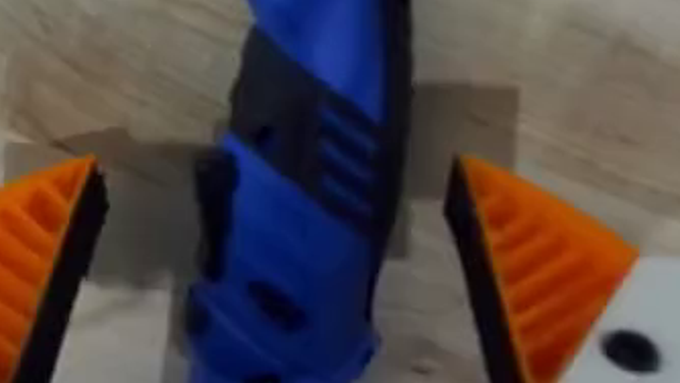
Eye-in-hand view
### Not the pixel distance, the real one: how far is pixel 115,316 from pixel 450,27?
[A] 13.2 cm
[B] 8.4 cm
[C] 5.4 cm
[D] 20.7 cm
A

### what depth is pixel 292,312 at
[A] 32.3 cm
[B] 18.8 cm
B

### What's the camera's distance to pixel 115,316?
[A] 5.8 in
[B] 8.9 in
B

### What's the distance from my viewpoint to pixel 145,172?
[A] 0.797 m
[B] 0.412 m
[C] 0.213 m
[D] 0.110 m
C

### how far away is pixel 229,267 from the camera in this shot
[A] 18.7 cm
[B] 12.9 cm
A

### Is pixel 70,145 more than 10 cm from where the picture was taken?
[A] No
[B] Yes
B

